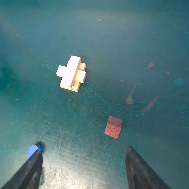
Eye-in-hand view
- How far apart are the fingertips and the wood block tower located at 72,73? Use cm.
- Roughly 19.3 centimeters.
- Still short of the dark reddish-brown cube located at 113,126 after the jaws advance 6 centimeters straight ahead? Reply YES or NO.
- YES
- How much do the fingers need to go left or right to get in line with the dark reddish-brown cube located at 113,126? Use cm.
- Approximately 7.4 centimeters right.
